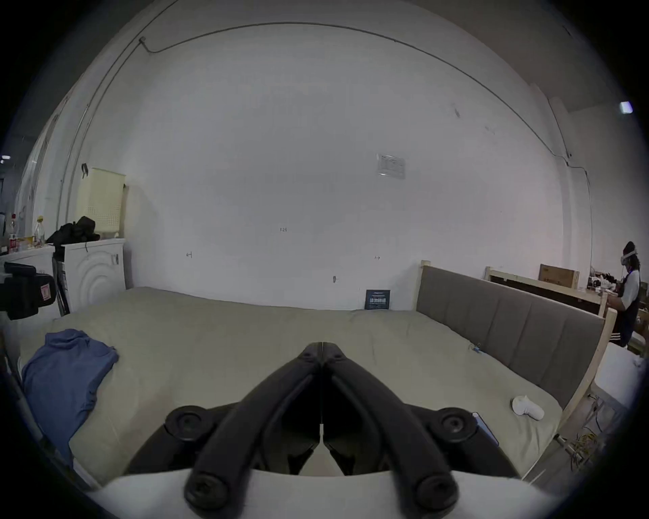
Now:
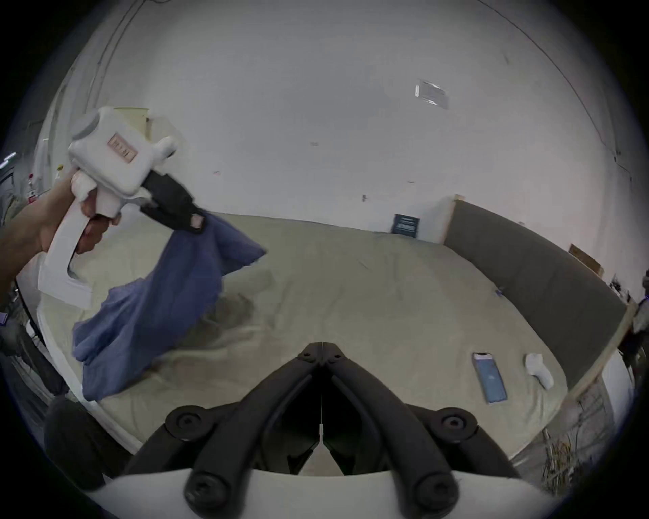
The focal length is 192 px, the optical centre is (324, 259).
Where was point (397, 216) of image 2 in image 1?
[368, 292]
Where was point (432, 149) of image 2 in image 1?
[395, 222]
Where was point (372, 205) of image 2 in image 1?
[342, 284]
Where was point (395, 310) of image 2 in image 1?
hidden
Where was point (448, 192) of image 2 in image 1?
[414, 259]
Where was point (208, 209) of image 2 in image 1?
[183, 292]
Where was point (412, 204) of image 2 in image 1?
[380, 279]
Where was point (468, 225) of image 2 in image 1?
[437, 289]
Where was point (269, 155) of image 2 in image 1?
[240, 240]
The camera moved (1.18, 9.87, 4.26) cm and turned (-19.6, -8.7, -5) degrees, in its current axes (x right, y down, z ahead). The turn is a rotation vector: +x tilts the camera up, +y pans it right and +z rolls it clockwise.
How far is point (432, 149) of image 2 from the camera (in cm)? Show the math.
In image 1: (395, 222)
Lens distortion: too large to triangulate
Depth by eye: about 94.2 cm
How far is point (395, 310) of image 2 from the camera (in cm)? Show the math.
In image 1: hidden, so can't triangulate
Depth by eye: about 47.3 cm
